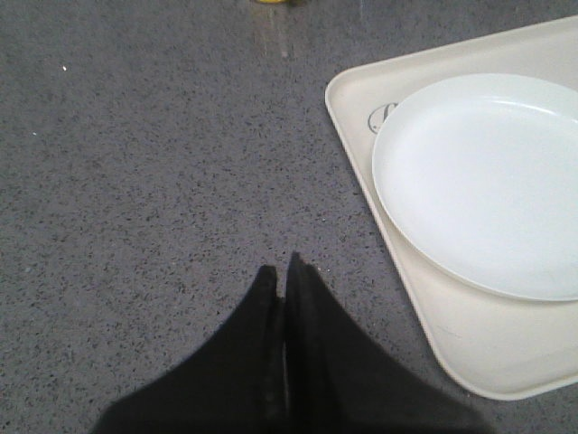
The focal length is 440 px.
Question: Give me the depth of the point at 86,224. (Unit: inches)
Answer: Around 12.7 inches.

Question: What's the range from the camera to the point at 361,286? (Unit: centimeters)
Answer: Somewhere near 27.9 centimeters.

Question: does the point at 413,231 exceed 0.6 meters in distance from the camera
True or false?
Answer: false

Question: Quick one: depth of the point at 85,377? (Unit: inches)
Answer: About 10.2 inches.

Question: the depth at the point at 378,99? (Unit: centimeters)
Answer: It's roughly 37.4 centimeters from the lens.

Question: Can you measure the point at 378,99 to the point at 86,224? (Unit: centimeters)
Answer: It's about 25.0 centimeters.

